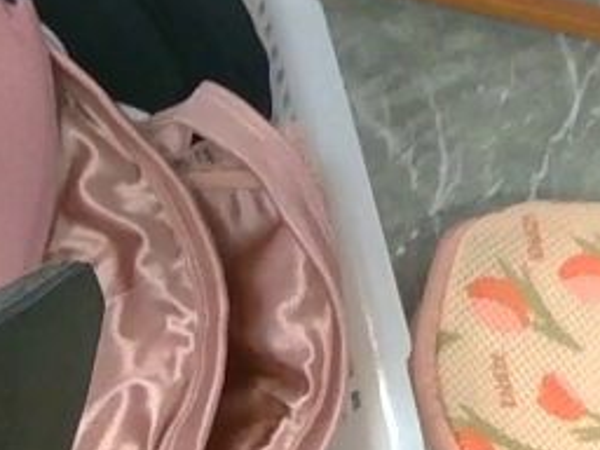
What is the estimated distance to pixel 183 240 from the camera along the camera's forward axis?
0.343 meters

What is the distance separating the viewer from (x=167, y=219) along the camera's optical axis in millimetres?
349

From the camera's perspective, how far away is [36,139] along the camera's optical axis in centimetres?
34.1

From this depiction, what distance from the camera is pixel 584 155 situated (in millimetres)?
485

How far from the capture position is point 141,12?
1.201 feet

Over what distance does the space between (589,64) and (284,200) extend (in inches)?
10.32

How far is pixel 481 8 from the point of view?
49.5cm

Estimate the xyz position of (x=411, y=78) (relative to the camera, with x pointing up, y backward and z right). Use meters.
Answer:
(0.072, -0.491, 0.056)

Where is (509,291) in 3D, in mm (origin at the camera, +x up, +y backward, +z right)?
(-27, -410, 87)

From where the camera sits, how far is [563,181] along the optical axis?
18.78 inches

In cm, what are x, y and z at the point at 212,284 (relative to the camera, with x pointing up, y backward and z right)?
(-1.9, -33.1, -2.7)

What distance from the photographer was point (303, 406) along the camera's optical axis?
1.036 ft

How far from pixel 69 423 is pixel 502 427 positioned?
26.6cm

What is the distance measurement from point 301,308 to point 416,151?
0.580ft

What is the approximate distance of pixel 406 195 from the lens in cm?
46.6

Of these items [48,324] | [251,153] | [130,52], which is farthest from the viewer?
[130,52]

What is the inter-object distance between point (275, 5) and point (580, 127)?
18.9 cm

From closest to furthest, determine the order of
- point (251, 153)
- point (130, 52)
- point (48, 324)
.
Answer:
point (48, 324) < point (251, 153) < point (130, 52)

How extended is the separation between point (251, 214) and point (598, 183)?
212 mm

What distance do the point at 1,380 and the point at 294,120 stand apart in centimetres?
24.7

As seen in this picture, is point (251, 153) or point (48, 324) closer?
point (48, 324)

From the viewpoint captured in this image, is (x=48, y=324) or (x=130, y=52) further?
(x=130, y=52)
